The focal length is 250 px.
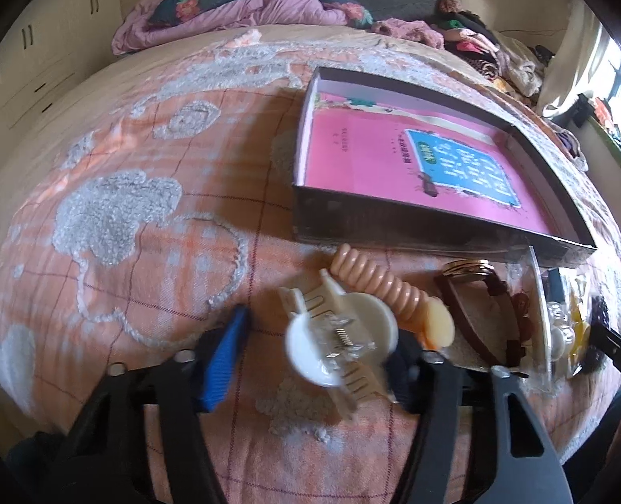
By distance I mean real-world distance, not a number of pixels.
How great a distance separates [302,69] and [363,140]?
22.4 centimetres

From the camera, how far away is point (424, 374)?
2.81 inches

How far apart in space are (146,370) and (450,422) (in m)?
0.098

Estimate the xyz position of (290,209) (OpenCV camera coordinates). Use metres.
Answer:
(-0.012, -0.026, 0.151)

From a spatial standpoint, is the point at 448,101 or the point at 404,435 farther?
the point at 448,101

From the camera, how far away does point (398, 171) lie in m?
0.178

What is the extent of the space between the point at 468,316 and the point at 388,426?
0.078 meters

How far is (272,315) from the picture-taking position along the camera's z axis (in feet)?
0.385

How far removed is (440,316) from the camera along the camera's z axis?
0.109m

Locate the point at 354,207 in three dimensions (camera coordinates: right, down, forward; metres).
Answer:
(0.020, -0.021, 0.113)

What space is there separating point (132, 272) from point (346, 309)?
0.413 feet

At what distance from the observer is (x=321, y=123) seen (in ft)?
0.690

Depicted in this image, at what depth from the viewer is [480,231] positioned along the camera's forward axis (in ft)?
0.380

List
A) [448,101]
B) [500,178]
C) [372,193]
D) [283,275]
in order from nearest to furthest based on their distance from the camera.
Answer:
[283,275] → [372,193] → [500,178] → [448,101]

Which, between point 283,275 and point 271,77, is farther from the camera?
point 271,77

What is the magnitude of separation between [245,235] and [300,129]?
0.074 meters

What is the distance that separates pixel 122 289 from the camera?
0.116 meters

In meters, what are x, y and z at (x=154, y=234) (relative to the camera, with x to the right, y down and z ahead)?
(-0.098, -0.011, 0.133)

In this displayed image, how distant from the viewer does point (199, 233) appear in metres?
0.136

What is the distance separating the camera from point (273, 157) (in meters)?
0.179

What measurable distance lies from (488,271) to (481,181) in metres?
0.120

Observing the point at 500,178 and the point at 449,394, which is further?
the point at 500,178

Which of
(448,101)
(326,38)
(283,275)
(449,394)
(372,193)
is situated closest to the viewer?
(449,394)
